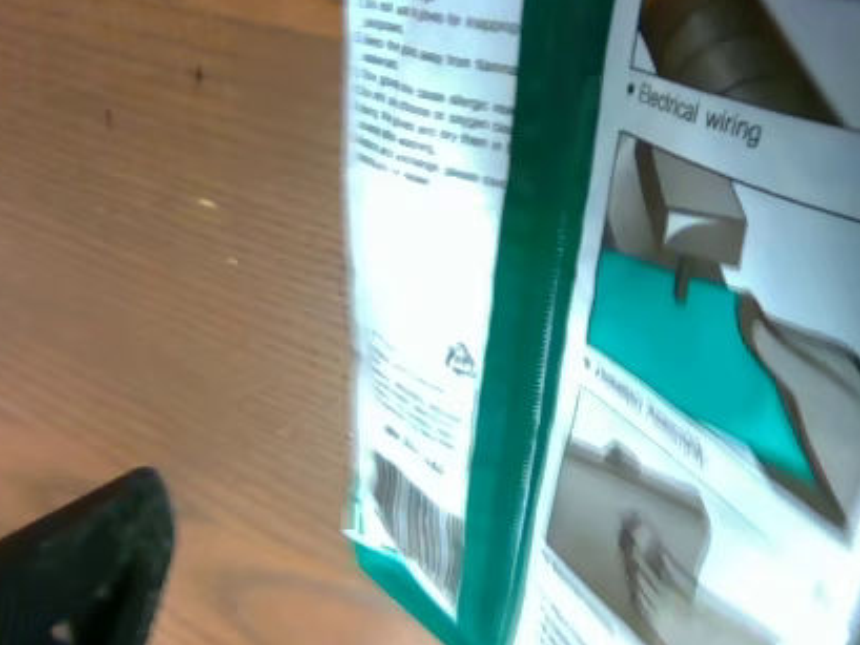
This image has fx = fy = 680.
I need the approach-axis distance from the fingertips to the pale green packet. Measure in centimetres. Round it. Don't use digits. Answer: four centimetres
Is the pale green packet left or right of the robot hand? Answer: right
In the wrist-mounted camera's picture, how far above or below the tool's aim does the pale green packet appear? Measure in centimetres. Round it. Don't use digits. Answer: one centimetre up
